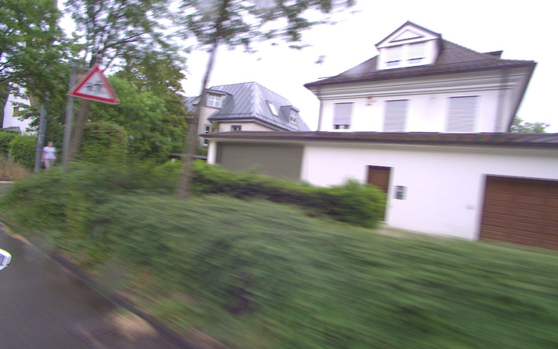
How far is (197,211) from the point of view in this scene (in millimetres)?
3972

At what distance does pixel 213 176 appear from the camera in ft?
28.2

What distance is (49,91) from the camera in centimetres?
1163

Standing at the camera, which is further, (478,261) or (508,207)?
(508,207)

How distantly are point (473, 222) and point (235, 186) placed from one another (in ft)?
26.8

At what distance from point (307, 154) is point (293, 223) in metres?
10.5

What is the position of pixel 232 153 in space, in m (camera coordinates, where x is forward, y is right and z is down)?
(16.85, -2.83, -1.65)

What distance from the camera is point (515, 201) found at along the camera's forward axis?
953 centimetres

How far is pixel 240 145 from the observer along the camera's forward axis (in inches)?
651

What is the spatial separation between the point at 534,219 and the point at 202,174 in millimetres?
10638

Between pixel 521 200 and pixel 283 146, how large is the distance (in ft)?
31.4

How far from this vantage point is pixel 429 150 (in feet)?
35.1

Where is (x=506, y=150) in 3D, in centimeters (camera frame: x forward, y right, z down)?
(925, 731, -99)

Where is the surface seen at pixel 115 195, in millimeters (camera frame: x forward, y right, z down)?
(4805, -2758, 204)

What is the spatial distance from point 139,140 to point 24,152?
24.1 ft

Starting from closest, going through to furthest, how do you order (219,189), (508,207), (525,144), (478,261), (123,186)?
1. (123,186)
2. (478,261)
3. (219,189)
4. (525,144)
5. (508,207)

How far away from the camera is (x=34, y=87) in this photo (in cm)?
1213

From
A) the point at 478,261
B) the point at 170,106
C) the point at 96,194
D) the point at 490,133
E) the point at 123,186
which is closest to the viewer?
the point at 96,194

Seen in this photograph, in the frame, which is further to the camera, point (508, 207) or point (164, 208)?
point (508, 207)

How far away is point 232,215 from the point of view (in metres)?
3.82

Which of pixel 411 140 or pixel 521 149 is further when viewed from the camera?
pixel 411 140

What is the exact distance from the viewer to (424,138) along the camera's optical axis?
11142mm

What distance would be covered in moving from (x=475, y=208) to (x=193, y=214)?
32.3ft
